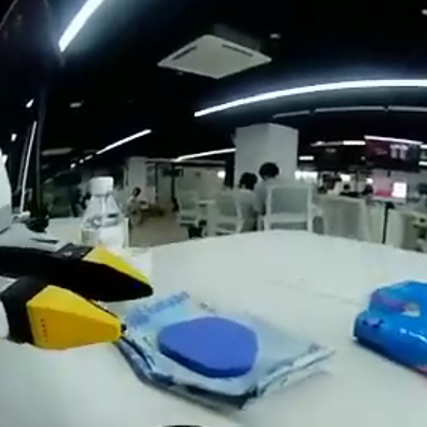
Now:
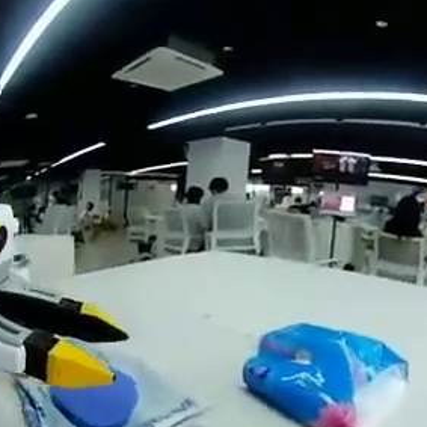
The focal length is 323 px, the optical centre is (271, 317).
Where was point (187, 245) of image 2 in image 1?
[241, 228]
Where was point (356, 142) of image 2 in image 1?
[405, 130]
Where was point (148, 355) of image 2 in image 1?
[255, 310]
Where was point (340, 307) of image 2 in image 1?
hidden
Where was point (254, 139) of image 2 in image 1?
[301, 126]
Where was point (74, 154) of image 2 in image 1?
[120, 141]
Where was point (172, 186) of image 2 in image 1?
[220, 173]
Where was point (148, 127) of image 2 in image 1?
[195, 114]
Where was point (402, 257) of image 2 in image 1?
out of view
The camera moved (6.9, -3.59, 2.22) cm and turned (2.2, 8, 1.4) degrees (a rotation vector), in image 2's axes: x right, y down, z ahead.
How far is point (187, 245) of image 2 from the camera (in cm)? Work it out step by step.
Same point in image 1: (241, 228)
Lens distortion: small
Without the rotation = (241, 228) rotated by (-2.2, -8, -1.4) degrees = (193, 241)
Shift in x = 193 - 187 = 6 px, too small to triangulate
Depth by eye ≈ 340.6 cm
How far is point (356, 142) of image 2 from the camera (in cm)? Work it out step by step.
Same point in image 1: (405, 130)
Lens distortion: too large to triangulate
Depth by eye ≈ 447.2 cm
